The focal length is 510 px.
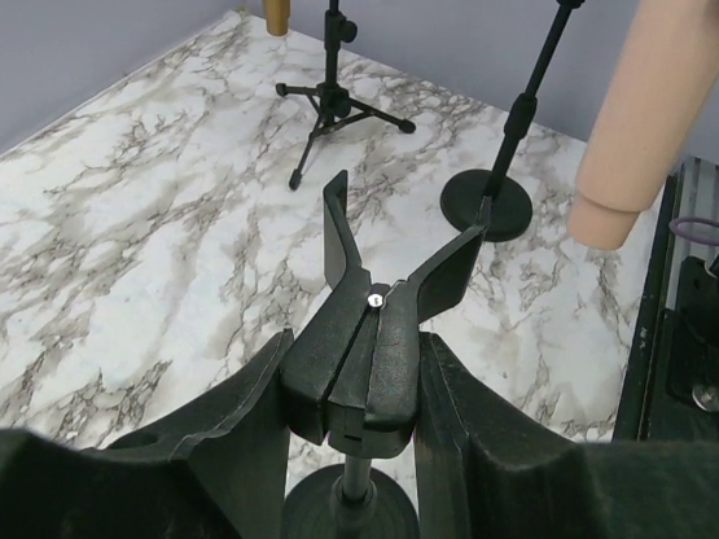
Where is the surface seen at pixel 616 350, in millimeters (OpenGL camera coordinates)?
(259, -82, -496)

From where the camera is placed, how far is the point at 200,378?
0.44 meters

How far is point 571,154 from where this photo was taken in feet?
2.26

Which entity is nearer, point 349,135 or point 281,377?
point 281,377

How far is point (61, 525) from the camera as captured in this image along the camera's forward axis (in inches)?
1.60

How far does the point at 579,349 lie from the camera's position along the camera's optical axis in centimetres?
49.3

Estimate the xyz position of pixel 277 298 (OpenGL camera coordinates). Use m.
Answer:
(-0.079, -0.029, -0.499)

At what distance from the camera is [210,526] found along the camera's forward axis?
65 mm

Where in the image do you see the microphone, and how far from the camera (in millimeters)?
(645, 95), 164 millimeters

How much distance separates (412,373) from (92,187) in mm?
560

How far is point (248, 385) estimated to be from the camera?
102mm

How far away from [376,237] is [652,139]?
40.0 cm

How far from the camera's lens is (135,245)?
52.6 cm

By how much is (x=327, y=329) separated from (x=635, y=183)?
0.13 metres

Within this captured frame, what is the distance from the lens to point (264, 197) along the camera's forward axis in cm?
58.3

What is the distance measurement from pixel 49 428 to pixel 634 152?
445mm

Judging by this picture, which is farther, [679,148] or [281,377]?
[679,148]
